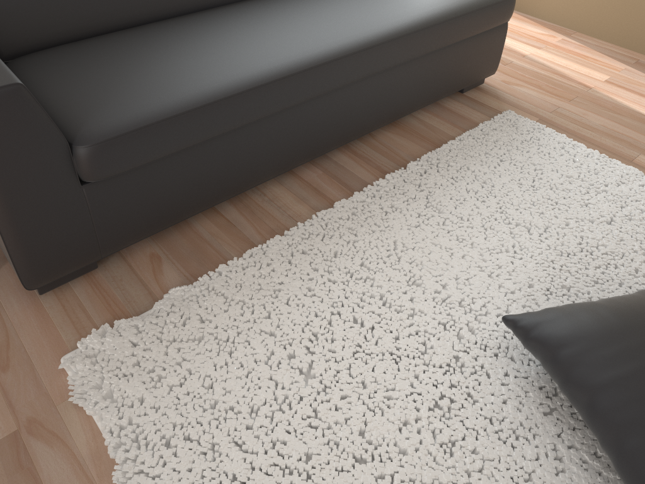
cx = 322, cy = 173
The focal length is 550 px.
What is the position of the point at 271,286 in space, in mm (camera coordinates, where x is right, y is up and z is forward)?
(-147, -324, 1592)

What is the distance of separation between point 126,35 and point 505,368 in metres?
1.54

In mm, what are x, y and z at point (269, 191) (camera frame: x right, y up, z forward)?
(-189, -66, 1988)

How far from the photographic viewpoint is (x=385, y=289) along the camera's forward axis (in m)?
1.60

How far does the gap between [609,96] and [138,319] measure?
2350 millimetres

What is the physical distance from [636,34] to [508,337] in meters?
2.37

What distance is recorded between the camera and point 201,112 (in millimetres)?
1564

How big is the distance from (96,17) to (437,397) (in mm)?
1549

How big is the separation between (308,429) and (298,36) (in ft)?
4.08

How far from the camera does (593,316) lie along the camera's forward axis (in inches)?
52.4

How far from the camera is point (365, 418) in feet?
4.19

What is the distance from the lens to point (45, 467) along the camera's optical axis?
3.93ft

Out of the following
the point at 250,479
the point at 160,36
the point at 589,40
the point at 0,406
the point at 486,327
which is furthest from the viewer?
the point at 589,40

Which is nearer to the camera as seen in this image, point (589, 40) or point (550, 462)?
point (550, 462)

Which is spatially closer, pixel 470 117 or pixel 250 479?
pixel 250 479

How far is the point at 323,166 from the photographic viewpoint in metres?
2.12

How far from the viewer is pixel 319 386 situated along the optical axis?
1.34 metres

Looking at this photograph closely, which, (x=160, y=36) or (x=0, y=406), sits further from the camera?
(x=160, y=36)

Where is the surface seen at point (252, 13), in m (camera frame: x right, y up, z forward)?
(-0.26, 0.60, 2.07)

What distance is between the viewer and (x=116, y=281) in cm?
162

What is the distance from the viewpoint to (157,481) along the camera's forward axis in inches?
45.4

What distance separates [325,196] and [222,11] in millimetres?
794

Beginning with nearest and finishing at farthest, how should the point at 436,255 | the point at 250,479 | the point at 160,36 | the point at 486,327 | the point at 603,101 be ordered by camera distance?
the point at 250,479
the point at 486,327
the point at 436,255
the point at 160,36
the point at 603,101
